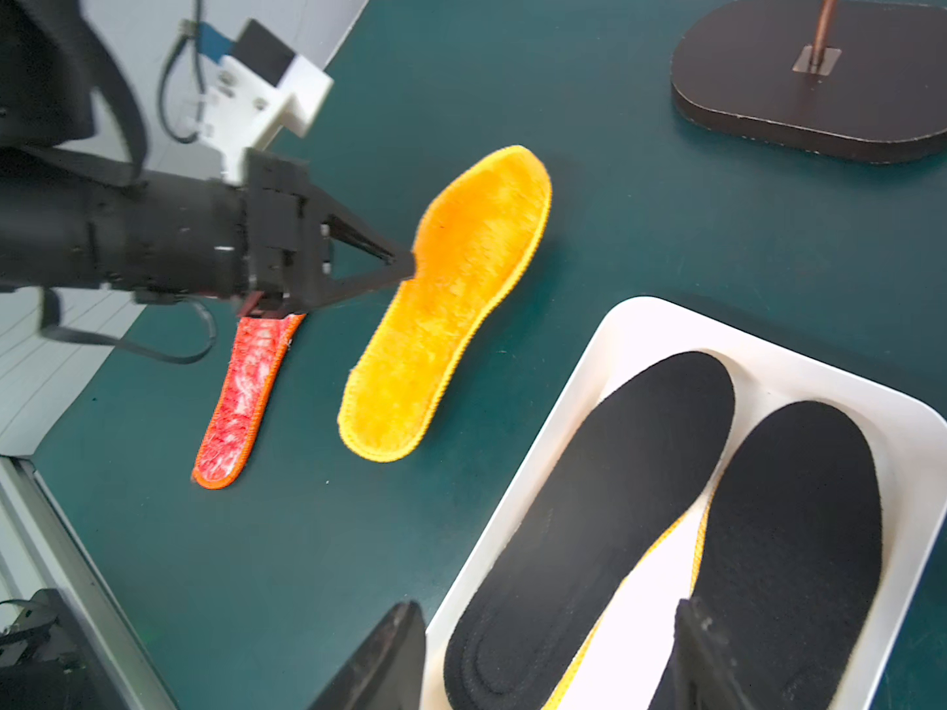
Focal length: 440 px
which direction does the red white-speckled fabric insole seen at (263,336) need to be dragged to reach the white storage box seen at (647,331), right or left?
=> Right.
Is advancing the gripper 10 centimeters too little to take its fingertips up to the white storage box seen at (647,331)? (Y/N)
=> Y.
